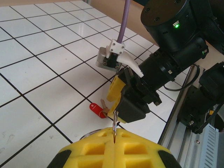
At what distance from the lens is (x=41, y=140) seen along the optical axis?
255 mm

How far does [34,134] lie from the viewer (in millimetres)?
258

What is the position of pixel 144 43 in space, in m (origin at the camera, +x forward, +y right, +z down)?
(0.650, 0.155, -0.192)

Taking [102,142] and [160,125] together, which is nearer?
[102,142]

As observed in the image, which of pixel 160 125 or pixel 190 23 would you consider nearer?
pixel 190 23

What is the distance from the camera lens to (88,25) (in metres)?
0.61

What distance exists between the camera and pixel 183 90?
1.618 ft

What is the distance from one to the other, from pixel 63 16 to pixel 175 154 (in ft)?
2.13

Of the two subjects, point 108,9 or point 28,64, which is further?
point 108,9

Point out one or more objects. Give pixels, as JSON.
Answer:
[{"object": "keyring", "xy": [114, 123]}]

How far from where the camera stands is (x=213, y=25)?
0.573 feet

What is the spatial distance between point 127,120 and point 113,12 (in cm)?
72.6

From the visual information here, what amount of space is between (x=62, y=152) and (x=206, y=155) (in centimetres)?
39.9

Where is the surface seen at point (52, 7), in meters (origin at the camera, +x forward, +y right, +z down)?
(0.629, -0.269, -0.353)

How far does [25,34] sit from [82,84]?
0.866 feet

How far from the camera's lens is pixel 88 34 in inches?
22.02

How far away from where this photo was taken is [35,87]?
32.5 centimetres

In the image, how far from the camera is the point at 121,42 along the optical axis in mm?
199
